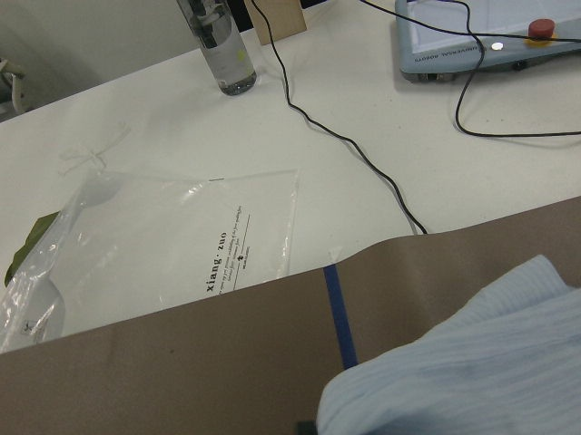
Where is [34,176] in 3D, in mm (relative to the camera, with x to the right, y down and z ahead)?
(-466, -80, 766)

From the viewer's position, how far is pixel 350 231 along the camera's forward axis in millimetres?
474

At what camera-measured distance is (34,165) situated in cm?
79.1

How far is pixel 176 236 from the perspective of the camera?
549 millimetres

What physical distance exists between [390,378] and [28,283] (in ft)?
1.557

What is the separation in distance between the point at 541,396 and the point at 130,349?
28.7 centimetres

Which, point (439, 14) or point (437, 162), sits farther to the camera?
point (439, 14)

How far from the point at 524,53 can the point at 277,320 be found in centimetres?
46.7

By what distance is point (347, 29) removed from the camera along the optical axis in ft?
2.476

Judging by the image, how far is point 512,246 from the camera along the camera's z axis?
0.963ft

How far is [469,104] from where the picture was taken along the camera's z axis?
545mm

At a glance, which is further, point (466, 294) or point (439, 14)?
point (439, 14)

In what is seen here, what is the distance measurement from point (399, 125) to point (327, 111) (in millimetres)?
117

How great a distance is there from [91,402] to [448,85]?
0.555 meters

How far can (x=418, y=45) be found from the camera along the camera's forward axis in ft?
1.984

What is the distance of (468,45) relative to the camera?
1.856ft

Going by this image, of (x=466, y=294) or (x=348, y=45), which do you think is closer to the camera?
(x=466, y=294)

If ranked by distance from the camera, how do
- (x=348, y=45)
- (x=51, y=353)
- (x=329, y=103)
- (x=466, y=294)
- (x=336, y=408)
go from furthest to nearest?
(x=348, y=45), (x=329, y=103), (x=51, y=353), (x=466, y=294), (x=336, y=408)

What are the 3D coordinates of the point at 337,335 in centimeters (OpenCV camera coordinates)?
(3.2, 8.0, 29.2)

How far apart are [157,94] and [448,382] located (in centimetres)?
76.1

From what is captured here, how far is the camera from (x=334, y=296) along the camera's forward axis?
0.311 m

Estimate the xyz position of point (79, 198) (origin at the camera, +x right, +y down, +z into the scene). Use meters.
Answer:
(-0.298, -0.031, 0.594)

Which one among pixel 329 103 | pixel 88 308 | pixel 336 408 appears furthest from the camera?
pixel 329 103
